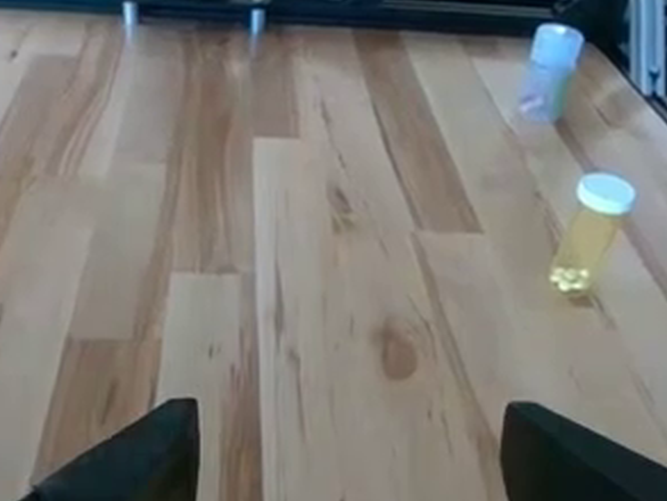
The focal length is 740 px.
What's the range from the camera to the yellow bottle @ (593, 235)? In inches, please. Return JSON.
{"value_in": 14.9}

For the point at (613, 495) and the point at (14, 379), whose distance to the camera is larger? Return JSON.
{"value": "point at (14, 379)"}

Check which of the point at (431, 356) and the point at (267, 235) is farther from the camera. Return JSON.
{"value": "point at (267, 235)"}

